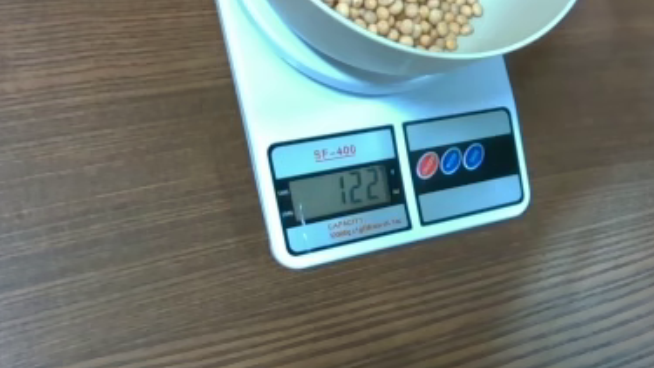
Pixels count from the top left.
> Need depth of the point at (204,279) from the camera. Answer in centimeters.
27.8 cm
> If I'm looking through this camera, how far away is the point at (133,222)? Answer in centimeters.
27.6 cm
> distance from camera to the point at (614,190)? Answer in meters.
0.351 m
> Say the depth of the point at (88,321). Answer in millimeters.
262 mm
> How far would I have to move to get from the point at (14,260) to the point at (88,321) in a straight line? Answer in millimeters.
41 mm
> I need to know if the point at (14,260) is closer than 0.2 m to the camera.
no
